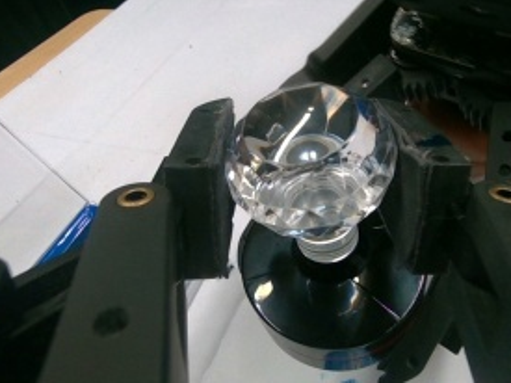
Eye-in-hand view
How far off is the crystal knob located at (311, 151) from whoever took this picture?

8.7 cm

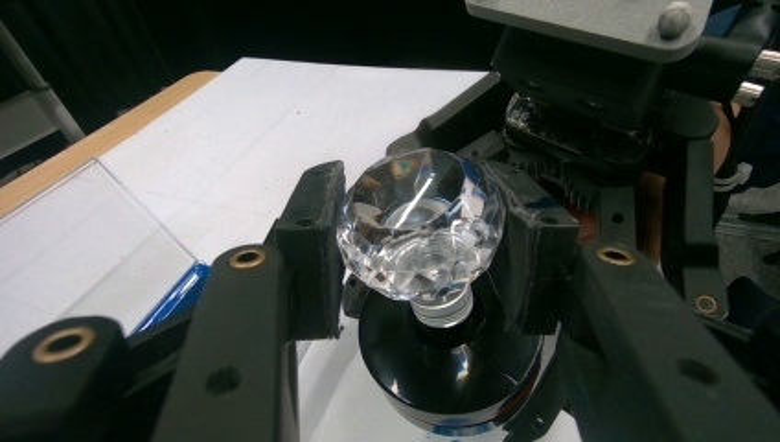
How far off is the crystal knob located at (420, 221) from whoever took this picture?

8.1 cm

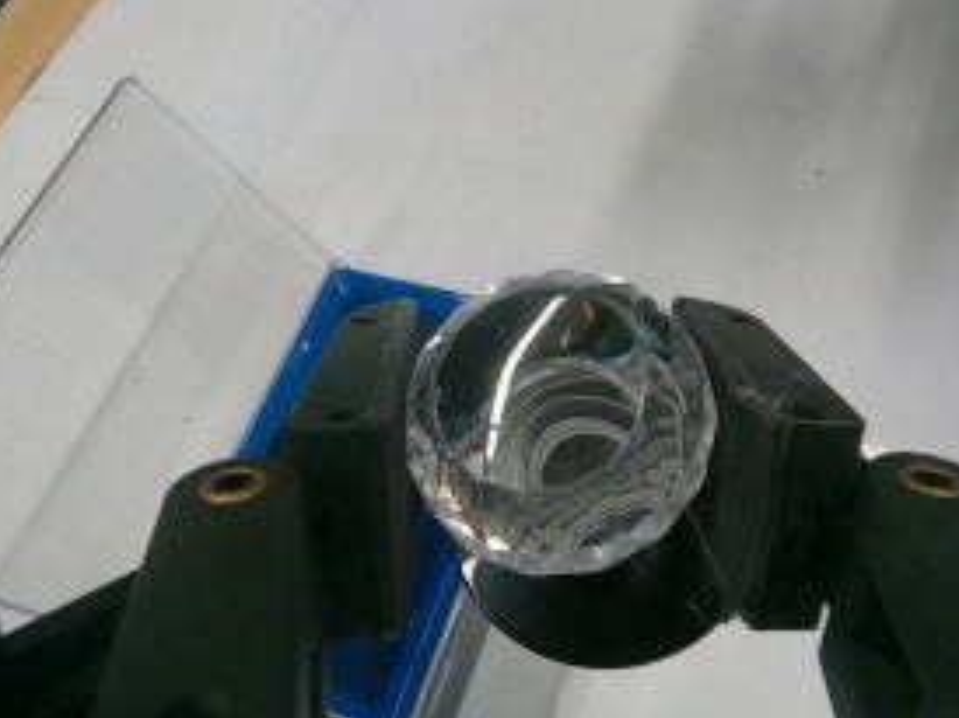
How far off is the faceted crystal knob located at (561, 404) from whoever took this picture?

9.1 cm

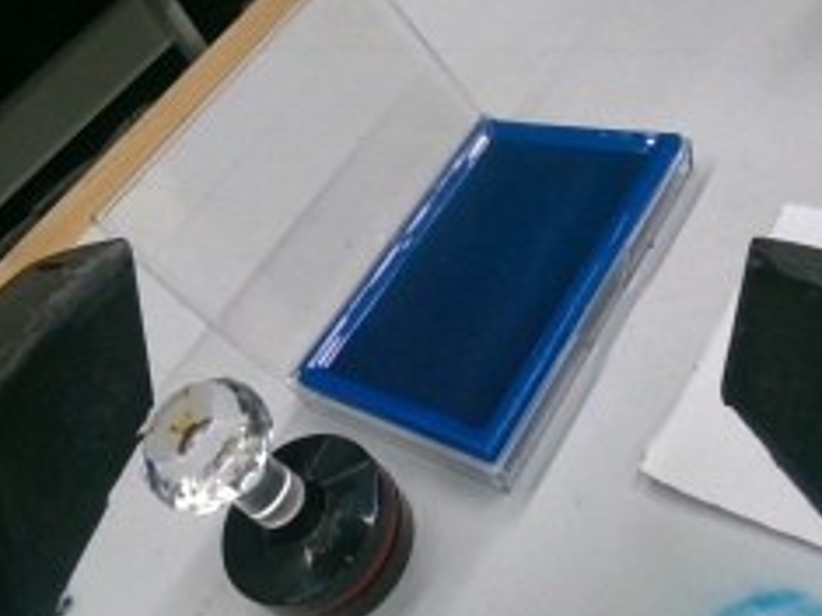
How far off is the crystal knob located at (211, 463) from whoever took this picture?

17.6 cm

